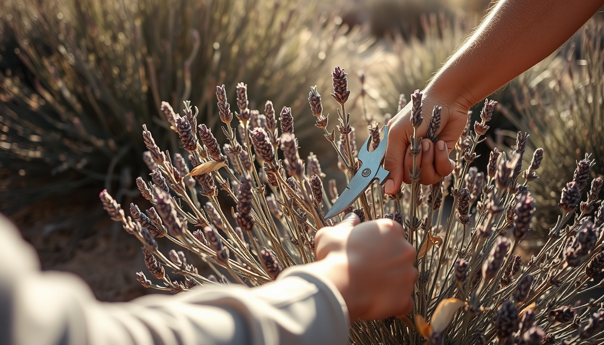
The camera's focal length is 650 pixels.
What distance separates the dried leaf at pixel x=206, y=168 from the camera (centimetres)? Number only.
65.5
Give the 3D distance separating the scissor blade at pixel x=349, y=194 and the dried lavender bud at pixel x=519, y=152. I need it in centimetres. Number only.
18.2
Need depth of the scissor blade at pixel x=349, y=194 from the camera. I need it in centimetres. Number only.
66.0
